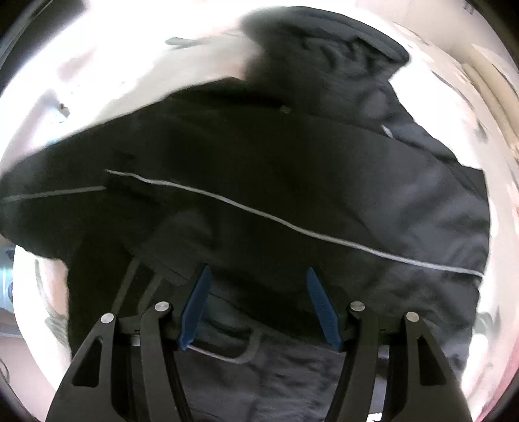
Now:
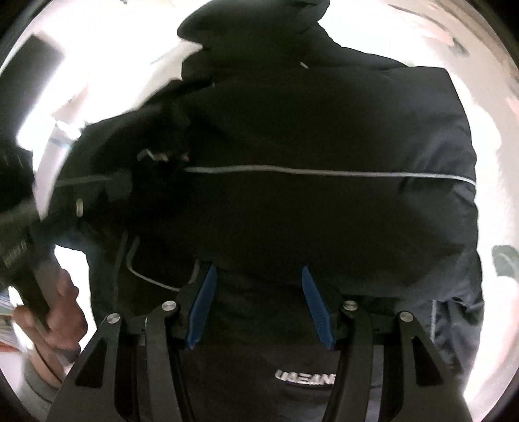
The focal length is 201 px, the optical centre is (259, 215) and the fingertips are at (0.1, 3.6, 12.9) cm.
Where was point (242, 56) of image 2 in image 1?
[322, 91]
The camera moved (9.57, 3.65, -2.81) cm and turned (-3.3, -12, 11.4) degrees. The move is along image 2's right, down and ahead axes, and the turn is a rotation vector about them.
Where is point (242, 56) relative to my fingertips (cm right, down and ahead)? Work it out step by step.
Match in image 1: (322, 91)
Lens distortion: too large to triangulate
Depth by eye ≈ 19.4 cm
Right of the camera ≈ -2.1 cm
Down from the camera ≈ -20.2 cm
Offset = (right, down, depth) - fingertips = (-2.1, -20.2, 19.4) - (0.1, 3.6, 12.9) = (-2.2, -23.8, 6.5) cm
Would the fingertips close on that exact spot? no
